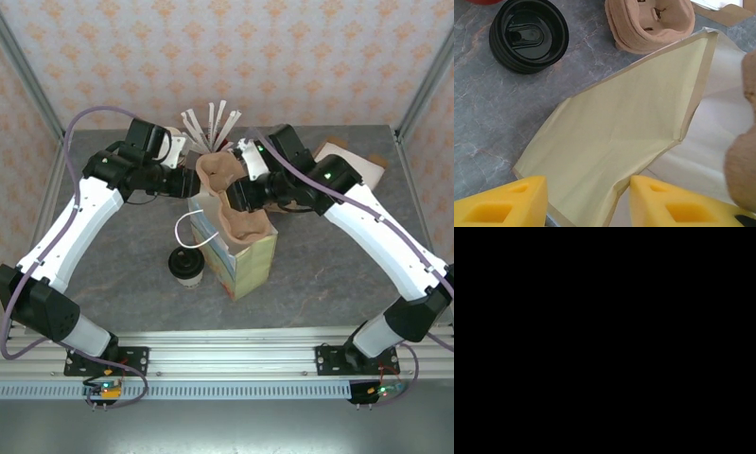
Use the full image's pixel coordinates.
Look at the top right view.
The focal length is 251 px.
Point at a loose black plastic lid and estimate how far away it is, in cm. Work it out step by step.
Location: (529, 34)
Edges: (507, 68), (551, 3)
Size in the image = sqrt((551 - 507)^2 + (68 - 3)^2) = 78 px
Actual size ≈ 9.7 cm
Depth = focal length * actual size / size in the image = 251 * 9.7 / 78 = 31.2 cm
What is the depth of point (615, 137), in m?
0.138
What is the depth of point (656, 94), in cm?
12.8
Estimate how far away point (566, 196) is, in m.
0.131
